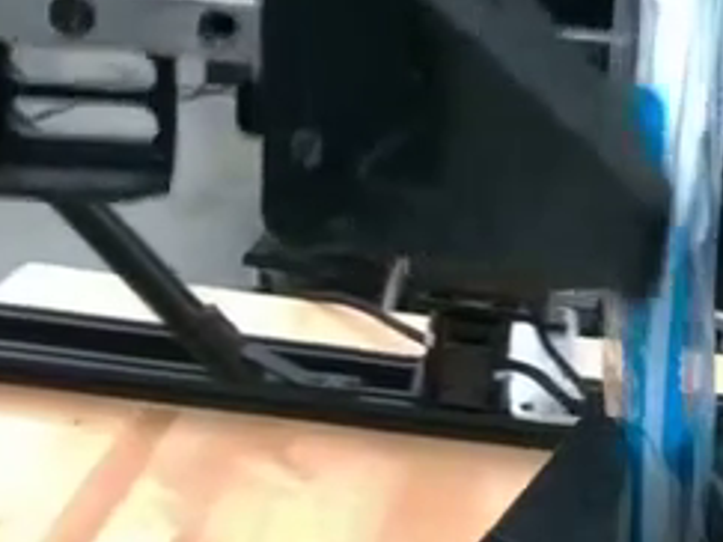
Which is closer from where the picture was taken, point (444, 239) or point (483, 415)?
point (444, 239)

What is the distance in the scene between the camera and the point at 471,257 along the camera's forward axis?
0.12m

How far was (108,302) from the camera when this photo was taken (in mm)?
744

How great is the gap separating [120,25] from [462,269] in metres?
0.07

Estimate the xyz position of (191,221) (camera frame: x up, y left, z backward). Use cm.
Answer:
(16.6, 55.4, -347.4)

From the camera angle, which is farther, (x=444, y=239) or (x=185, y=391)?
(x=185, y=391)

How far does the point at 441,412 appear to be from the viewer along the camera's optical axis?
620 millimetres

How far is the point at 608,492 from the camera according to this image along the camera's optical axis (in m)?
0.08

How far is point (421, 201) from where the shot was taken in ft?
0.42

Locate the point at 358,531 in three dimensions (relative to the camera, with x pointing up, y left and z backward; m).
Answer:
(-0.140, 0.000, -0.527)

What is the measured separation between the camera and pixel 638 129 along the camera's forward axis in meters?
0.09

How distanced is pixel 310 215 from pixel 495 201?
42mm

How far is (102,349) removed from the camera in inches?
26.38

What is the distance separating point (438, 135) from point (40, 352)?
0.58m

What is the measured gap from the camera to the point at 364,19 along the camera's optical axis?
135 mm

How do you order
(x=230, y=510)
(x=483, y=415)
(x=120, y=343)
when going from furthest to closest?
(x=120, y=343), (x=483, y=415), (x=230, y=510)

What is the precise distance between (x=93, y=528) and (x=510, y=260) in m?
0.46
